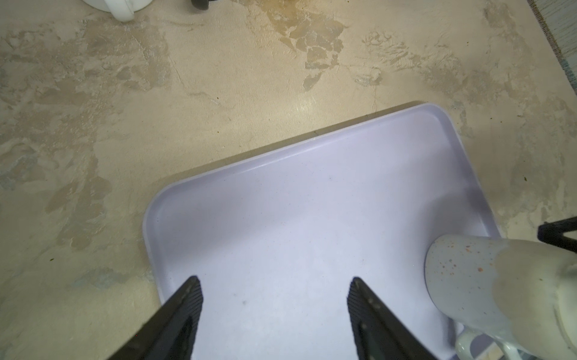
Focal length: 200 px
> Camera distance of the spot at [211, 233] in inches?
7.5 inches
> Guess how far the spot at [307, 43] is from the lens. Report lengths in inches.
10.2 inches
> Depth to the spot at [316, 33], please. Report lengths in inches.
10.4 inches
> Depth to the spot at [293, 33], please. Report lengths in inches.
10.1 inches
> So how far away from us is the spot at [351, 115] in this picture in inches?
10.0 inches
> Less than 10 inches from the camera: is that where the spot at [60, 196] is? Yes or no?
yes
